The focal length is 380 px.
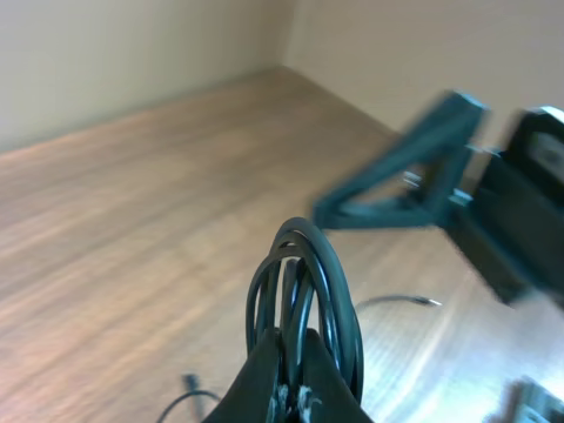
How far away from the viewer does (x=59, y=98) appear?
603 millimetres

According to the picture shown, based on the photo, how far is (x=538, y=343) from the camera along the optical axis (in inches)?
21.05

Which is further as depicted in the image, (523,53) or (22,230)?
(523,53)

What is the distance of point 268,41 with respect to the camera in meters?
0.90

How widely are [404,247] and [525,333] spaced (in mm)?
212

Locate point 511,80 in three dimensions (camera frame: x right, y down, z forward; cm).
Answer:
(42.9, -24.4, 69.0)

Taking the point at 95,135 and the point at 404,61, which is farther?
the point at 404,61

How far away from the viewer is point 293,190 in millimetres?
650

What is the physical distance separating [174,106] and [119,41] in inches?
6.18

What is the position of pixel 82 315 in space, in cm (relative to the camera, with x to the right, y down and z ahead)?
(-22.0, 11.5, 42.6)

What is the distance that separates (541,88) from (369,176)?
2.331 feet

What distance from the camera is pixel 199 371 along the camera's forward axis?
41.0 cm

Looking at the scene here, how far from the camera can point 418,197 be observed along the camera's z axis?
0.575 feet

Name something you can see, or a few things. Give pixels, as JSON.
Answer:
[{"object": "cables", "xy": [311, 282]}, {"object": "loose strand", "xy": [396, 299]}]

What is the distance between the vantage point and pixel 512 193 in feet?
0.52

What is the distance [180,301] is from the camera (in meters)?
0.46

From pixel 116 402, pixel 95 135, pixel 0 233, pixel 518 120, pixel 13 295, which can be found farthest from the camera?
pixel 95 135

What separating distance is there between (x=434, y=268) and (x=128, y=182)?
49.1 cm
